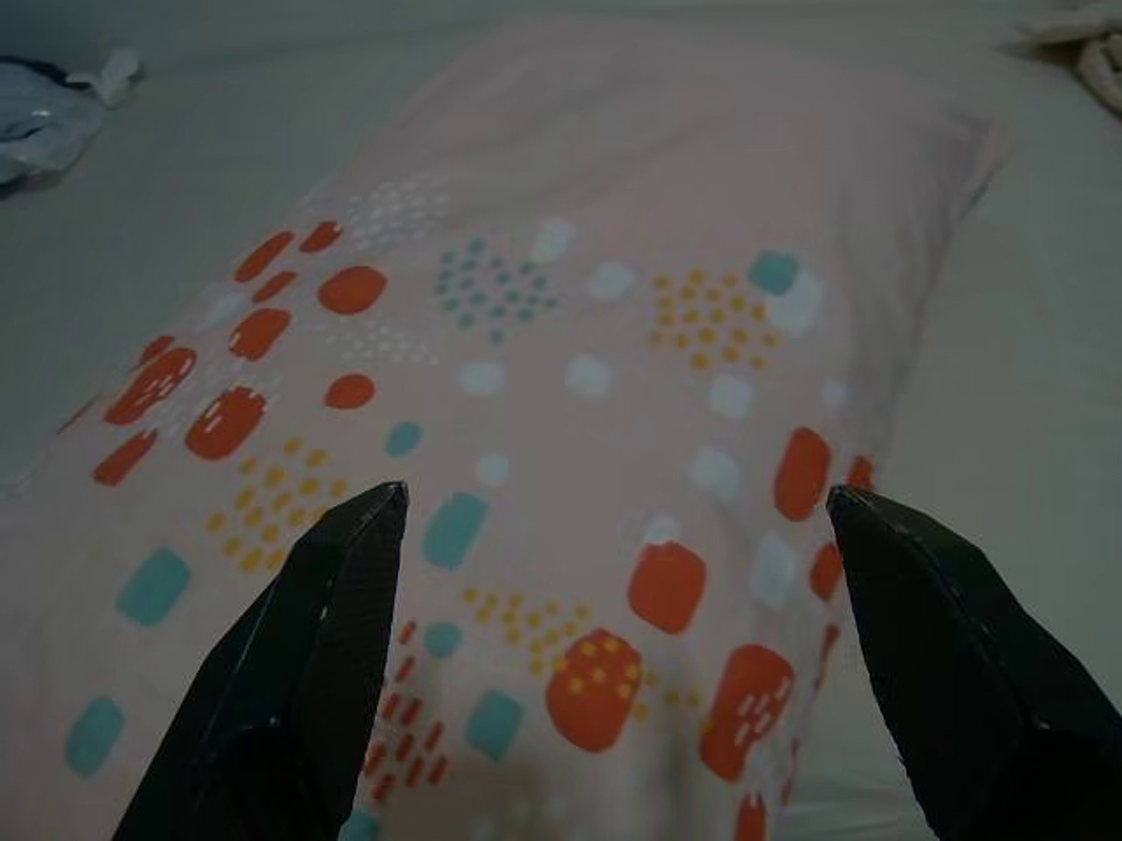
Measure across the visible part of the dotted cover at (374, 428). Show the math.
Real size ≈ 37.8 cm
Endpoints: (63, 428), (886, 428)
Size in pixels = 886 − 63 = 823 px
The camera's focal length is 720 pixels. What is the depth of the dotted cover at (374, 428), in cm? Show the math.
Distance from the camera = focal length × real size / size in pixels = 720 × 37.8 / 823 = 33.1 cm
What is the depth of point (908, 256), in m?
0.38
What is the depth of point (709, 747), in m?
0.24
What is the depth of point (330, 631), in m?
0.08
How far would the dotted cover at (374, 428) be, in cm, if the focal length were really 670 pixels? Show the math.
Distance from the camera = focal length × real size / size in pixels = 670 × 37.8 / 823 = 30.8 cm
